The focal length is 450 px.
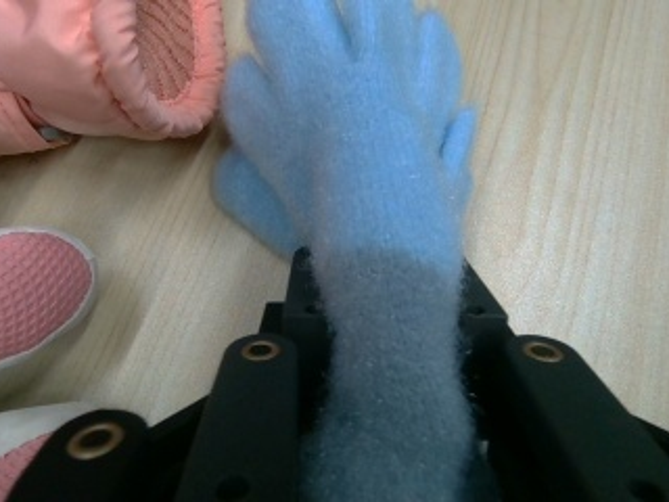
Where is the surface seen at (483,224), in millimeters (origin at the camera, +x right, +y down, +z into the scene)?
(40, -7, 122)

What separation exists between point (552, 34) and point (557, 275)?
8.1 centimetres

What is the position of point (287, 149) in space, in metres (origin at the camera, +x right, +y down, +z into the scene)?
(-0.010, -0.021, 0.092)

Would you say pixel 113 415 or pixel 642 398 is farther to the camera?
pixel 642 398

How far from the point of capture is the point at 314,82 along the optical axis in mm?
90

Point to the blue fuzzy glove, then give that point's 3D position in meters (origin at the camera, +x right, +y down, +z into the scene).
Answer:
[352, 134], at (0.003, -0.022, 0.085)

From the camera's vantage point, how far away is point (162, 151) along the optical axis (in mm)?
126

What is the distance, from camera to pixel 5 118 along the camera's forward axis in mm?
99

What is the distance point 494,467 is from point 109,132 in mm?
106

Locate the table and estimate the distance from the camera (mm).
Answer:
(601, 157), 130 mm

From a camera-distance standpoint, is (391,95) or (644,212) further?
(644,212)

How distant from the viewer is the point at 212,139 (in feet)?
0.42

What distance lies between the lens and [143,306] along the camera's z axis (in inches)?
4.41

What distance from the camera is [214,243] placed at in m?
0.12

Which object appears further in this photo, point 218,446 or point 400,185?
point 400,185

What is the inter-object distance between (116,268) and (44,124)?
38 mm

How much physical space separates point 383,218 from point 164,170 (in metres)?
0.07

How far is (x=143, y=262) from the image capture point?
11.6cm

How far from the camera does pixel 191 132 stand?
0.346 feet
